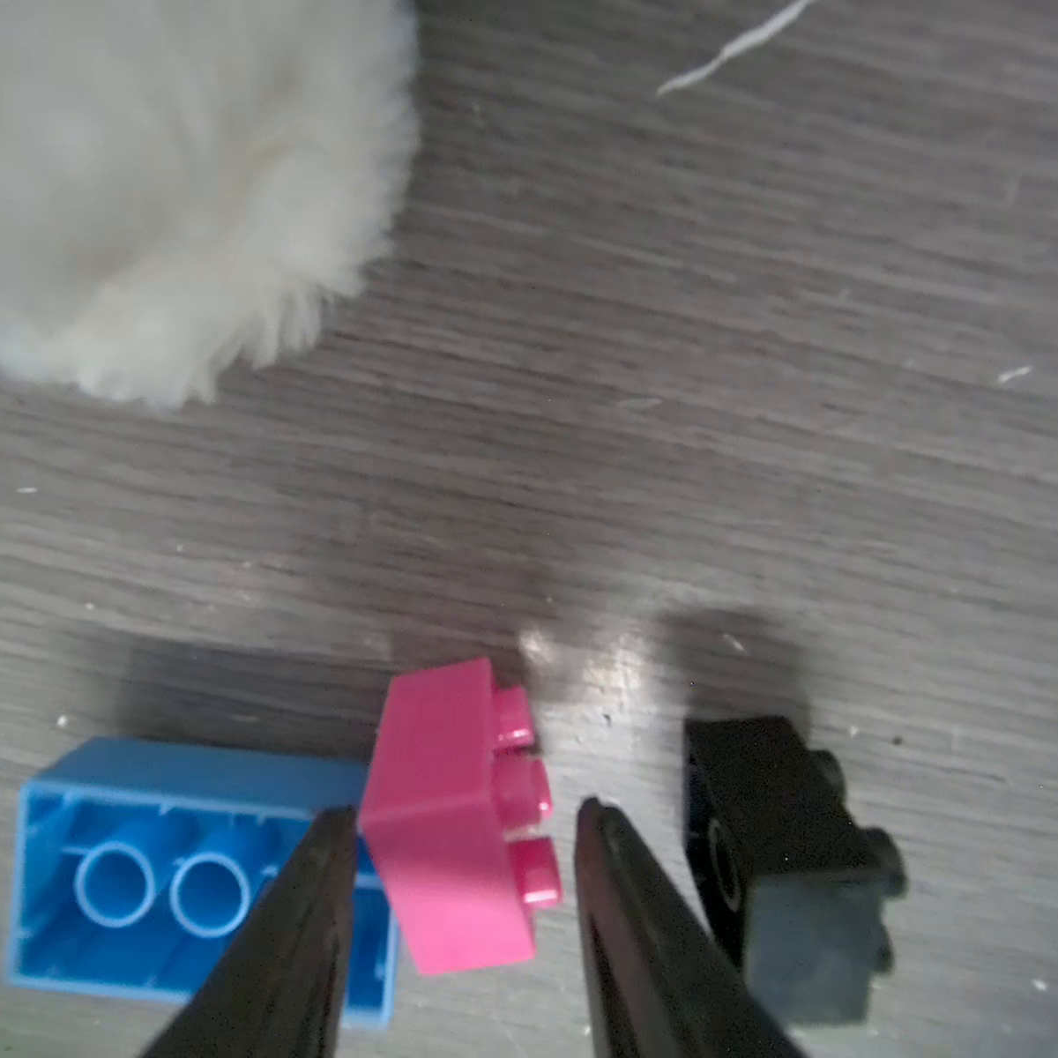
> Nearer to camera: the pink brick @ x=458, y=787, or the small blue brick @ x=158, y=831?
pink brick
